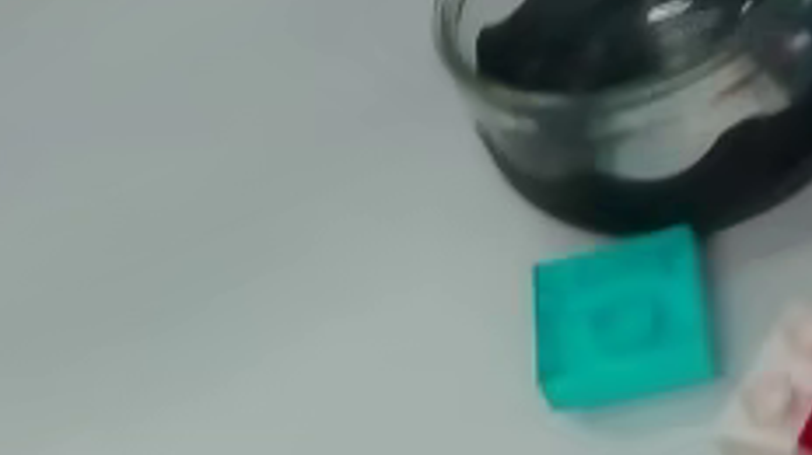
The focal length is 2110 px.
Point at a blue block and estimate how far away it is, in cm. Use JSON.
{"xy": [624, 330], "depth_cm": 40.5}
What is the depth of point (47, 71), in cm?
55.4
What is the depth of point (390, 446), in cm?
42.5
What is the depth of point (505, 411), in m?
0.42
